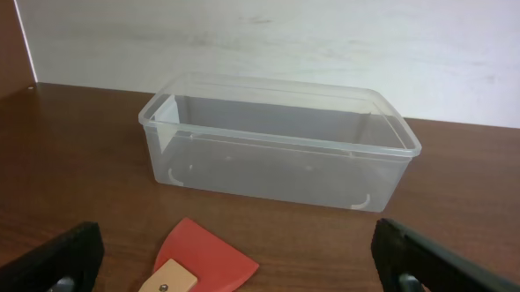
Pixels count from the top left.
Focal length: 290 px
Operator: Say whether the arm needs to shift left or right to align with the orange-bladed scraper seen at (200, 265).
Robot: left
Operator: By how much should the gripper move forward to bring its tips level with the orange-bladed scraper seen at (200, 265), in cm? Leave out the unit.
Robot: 11.4
